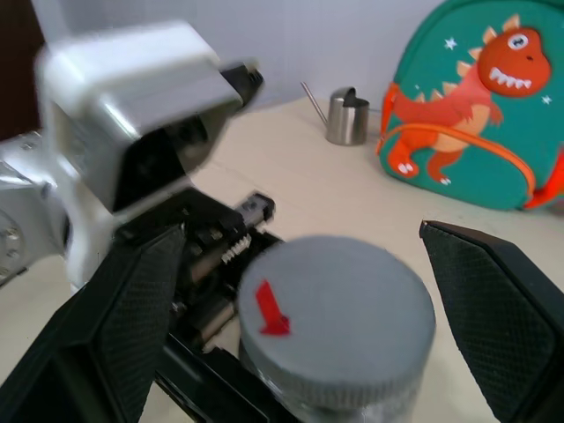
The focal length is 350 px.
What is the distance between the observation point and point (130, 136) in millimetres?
85

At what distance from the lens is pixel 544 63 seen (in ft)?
1.29

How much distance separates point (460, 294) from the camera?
0.08 meters

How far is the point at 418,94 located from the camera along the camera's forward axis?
480 mm

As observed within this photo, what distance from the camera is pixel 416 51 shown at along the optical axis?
474mm

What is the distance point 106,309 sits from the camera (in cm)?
6.1

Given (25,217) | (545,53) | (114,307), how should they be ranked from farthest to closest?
(545,53) → (25,217) → (114,307)

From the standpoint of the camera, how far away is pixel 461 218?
1.437 feet

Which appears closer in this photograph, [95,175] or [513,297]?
[513,297]

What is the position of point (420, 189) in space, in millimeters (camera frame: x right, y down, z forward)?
(212, -31, 501)

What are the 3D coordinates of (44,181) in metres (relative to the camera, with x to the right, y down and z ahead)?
(-0.098, -0.012, 0.147)

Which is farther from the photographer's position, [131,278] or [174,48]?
[174,48]

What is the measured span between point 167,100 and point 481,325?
0.303ft

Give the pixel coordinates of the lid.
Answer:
(339, 314)

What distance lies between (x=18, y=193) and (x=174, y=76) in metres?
0.10

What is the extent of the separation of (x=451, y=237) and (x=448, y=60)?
1.505 feet

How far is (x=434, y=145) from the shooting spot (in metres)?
0.47

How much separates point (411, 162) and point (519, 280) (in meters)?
0.45
